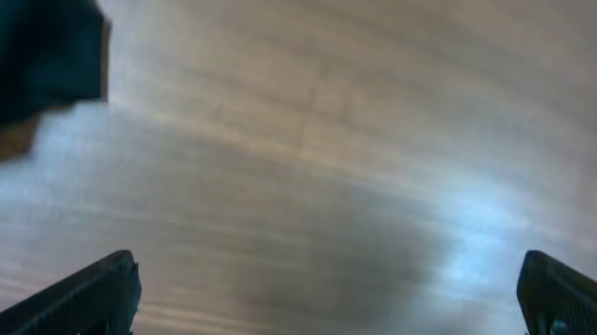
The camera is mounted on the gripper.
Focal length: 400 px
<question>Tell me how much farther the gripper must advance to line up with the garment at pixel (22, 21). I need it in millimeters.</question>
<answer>173 millimeters</answer>
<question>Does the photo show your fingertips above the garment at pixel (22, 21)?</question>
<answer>No</answer>
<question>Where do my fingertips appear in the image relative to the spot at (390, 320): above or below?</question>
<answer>Above</answer>
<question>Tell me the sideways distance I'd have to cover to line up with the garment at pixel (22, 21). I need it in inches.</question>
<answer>Left by 7.5 inches</answer>
